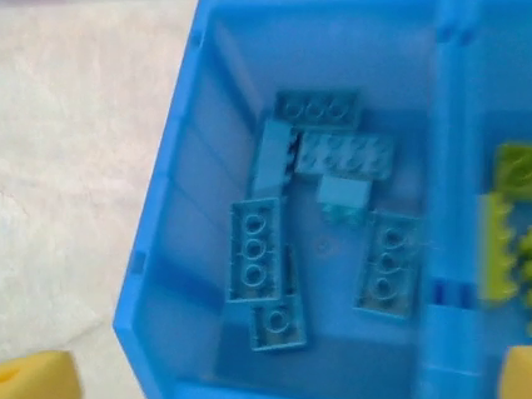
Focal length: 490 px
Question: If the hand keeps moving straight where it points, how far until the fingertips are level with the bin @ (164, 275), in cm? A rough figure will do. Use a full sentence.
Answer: In the gripper's forward direction, the gap from the tips to the bin @ (164, 275) measures 14 centimeters.

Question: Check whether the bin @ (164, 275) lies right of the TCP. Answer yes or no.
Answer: No.

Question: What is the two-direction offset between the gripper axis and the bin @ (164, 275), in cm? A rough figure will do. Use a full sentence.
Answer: The in-plane displacement from the gripper axis to the bin @ (164, 275) amounts to 6 centimeters left and 8 centimeters down.

